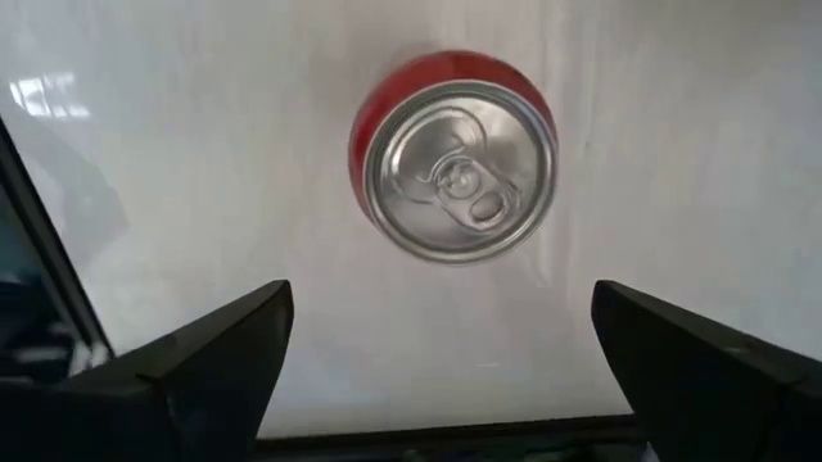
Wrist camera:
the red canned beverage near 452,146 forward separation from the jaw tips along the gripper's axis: 2.1 centimetres
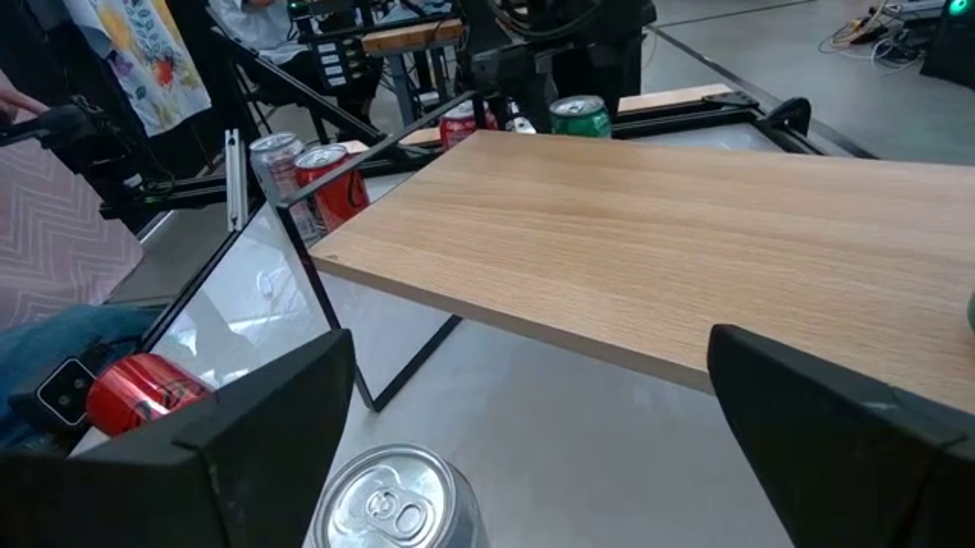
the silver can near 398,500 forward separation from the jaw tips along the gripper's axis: 4.6 centimetres
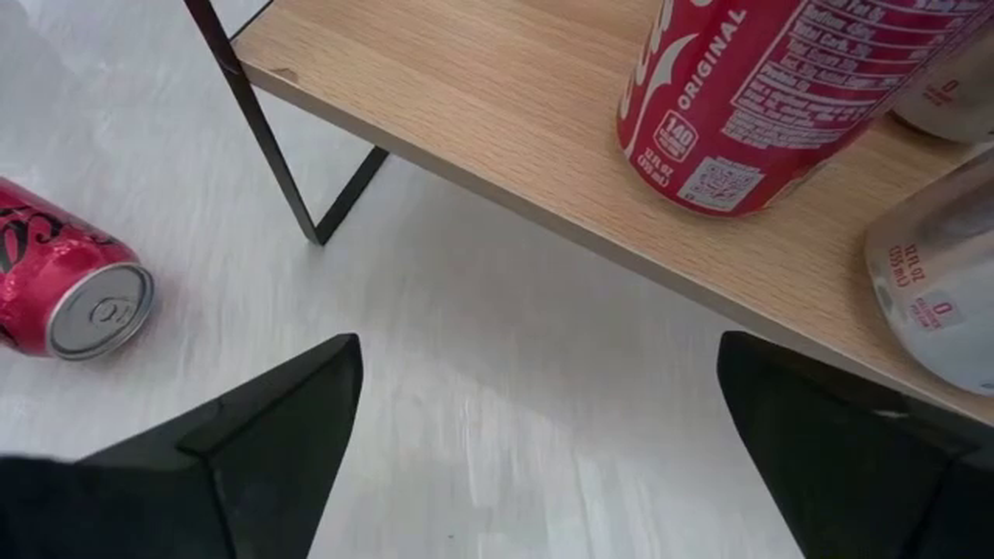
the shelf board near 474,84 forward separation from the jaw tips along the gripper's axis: 9.7 centimetres
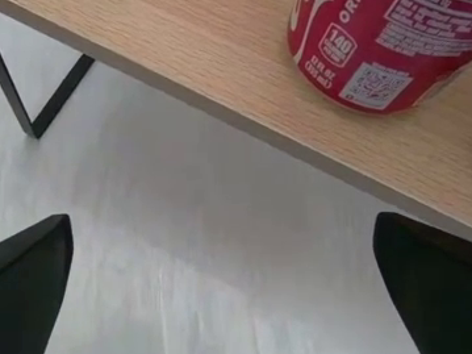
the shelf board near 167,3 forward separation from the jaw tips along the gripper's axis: 9.6 centimetres
